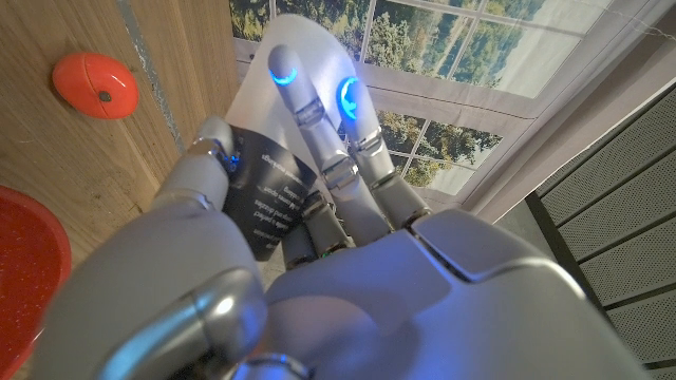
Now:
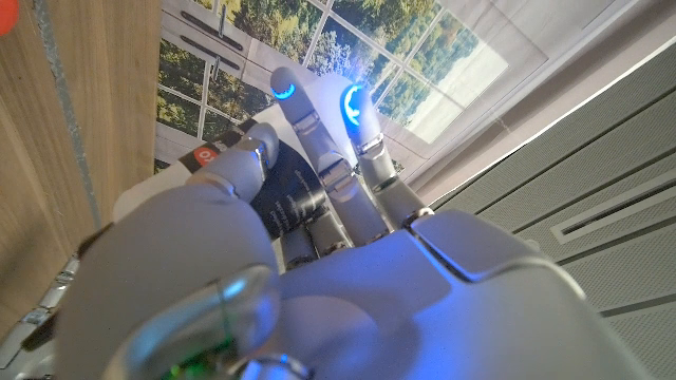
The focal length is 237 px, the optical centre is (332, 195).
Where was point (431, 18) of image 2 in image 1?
out of view
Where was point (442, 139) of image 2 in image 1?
[552, 89]
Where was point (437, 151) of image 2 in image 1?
[548, 105]
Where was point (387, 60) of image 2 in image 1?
[454, 17]
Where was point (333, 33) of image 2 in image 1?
[385, 14]
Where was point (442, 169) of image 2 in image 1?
[560, 126]
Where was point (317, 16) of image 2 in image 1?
[365, 4]
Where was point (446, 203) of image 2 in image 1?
[575, 171]
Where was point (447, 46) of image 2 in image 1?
out of view
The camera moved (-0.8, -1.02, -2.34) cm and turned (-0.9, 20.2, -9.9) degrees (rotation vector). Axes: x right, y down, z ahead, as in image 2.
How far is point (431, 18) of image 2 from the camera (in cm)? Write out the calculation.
In image 1: out of view, so can't triangulate
Depth by eye ~ 46.7 cm
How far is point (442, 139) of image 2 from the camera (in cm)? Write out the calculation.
In image 1: (552, 89)
Lens distortion: small, but non-square pixels can throw off triangulation
Depth by eye ~ 66.4 cm
